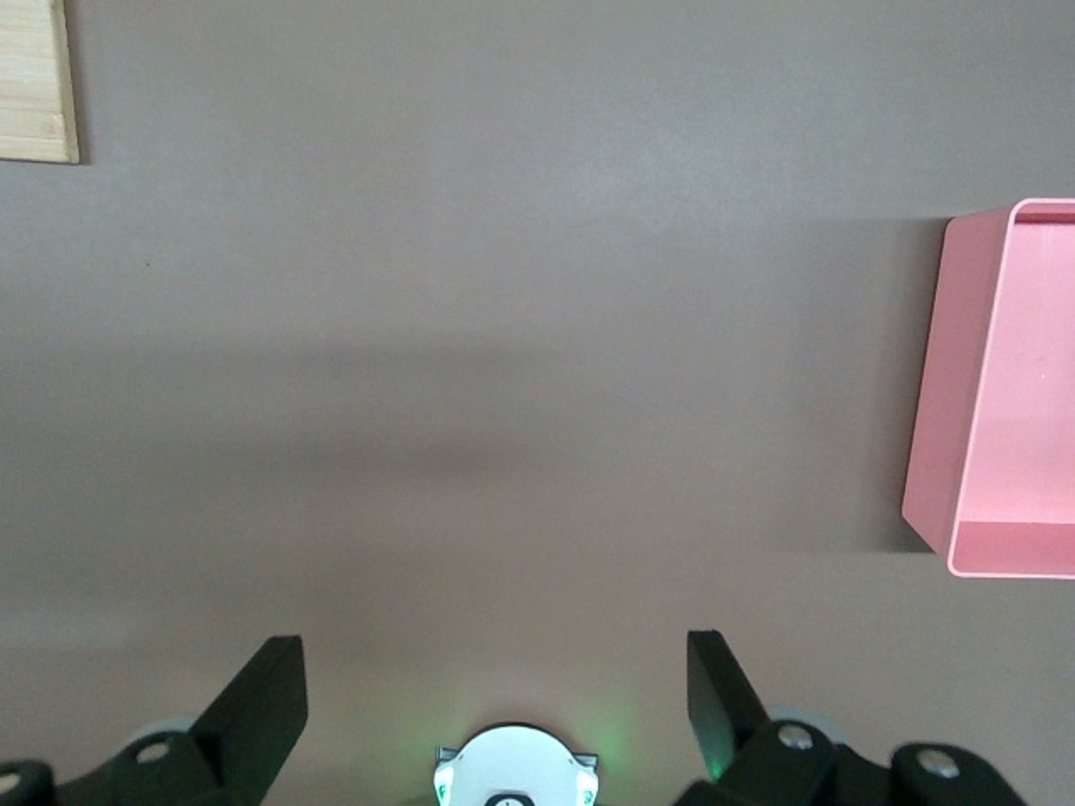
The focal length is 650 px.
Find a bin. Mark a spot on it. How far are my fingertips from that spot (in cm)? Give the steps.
Where the fingertips would meet: at (498, 642), depth ≈ 16.4 cm
Bin: at (941, 385), depth ≈ 58.8 cm
Forward = object depth - fingertip depth = 58.8 - 16.4 = 42.4 cm
Right of the fingertips ≈ 37.6 cm
Down from the fingertips ≈ -7.8 cm
Straight-line distance = √(forward² + right² + down²) = √(42.4² + 37.6² + (-7.8)²) = 57.2 cm
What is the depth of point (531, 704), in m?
0.73
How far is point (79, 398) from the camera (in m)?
0.66
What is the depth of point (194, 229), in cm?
61.4
